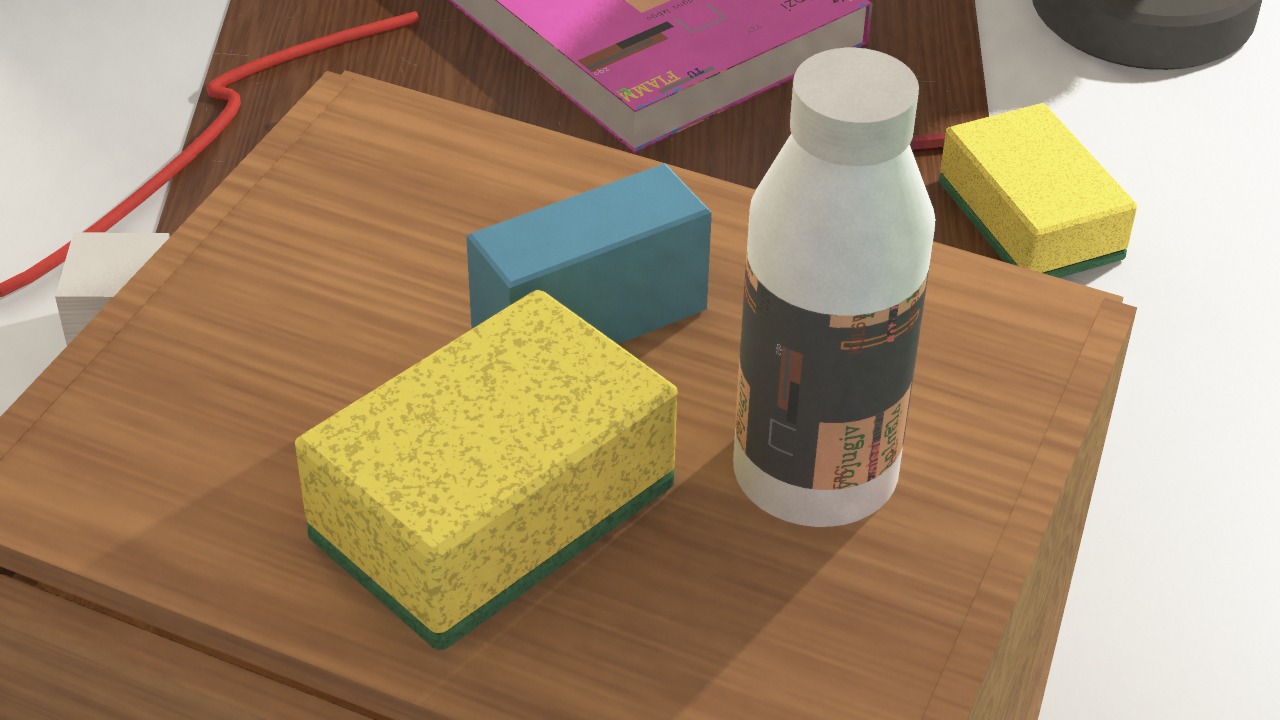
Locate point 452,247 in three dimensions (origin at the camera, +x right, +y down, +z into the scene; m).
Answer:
(-0.059, -0.035, 0.661)

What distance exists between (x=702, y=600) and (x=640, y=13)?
2.043ft

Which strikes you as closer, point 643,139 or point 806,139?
point 806,139

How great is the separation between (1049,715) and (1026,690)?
0.15 m

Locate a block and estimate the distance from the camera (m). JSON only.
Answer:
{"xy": [601, 256], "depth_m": 0.601}

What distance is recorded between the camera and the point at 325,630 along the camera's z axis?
0.55 meters

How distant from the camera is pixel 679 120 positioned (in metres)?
1.10

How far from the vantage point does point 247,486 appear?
587 mm

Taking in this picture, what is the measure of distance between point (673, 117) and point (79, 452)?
550 mm

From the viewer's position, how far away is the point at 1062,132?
1.05 metres

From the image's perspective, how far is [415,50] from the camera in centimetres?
114.9

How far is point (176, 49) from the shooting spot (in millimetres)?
1149

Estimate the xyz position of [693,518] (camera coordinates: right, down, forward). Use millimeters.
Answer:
(15, 44, 581)

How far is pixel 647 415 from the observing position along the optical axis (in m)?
0.56

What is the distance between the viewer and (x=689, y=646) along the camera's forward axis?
549 mm

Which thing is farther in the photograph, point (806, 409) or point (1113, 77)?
point (1113, 77)

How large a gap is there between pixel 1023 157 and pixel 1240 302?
125 millimetres

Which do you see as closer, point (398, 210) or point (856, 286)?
point (856, 286)
